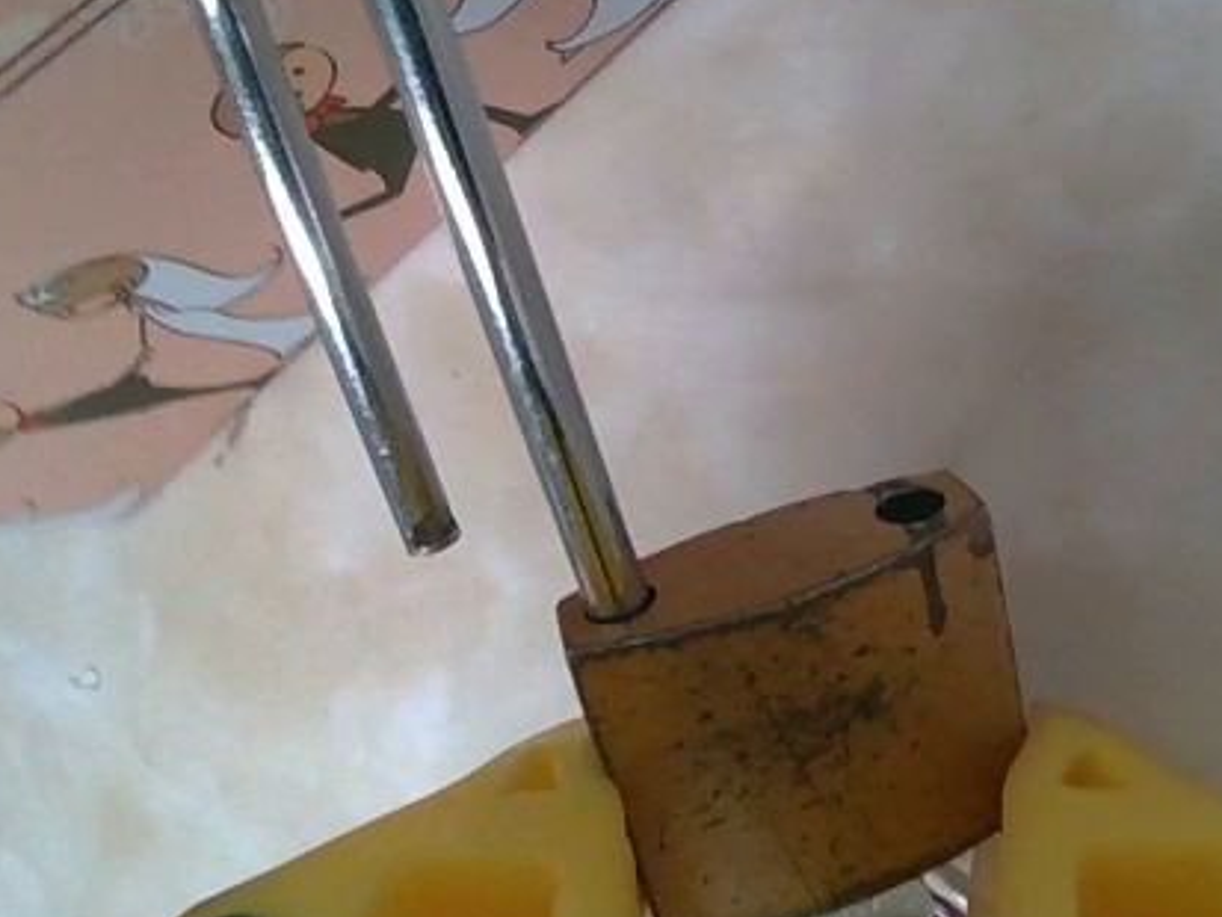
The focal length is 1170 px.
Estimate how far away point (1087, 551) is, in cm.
10.1
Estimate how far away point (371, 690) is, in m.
0.144
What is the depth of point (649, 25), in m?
0.125
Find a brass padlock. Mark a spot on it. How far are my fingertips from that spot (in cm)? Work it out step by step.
Where the fingertips would meet: pixel (786, 792), depth ≈ 9.3 cm
Brass padlock: pixel (806, 729), depth ≈ 7.8 cm
Ahead = object depth - fingertip depth = 7.8 - 9.3 = -1.5 cm
Right of the fingertips ≈ 0.1 cm
Down from the fingertips ≈ -1.0 cm
Distance = √(ahead² + right² + down²) = √((-1.5)² + 0.1² + (-1.0)²) = 1.8 cm
